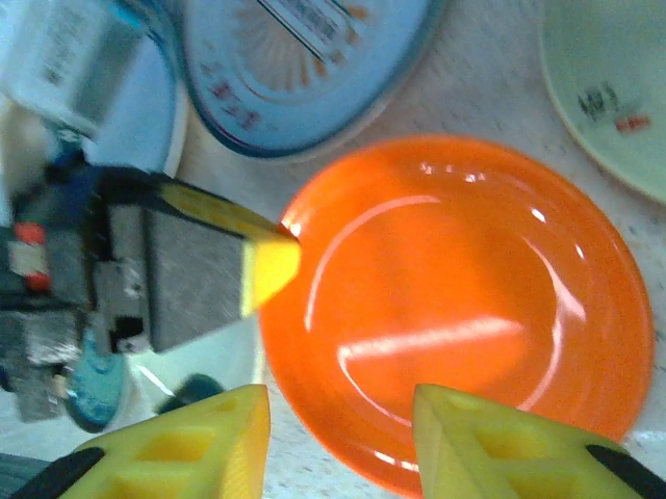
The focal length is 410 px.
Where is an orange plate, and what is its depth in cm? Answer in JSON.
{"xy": [458, 313], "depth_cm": 17.3}
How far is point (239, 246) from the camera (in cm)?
15.0
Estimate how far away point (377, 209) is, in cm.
17.9
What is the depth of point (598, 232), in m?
0.131
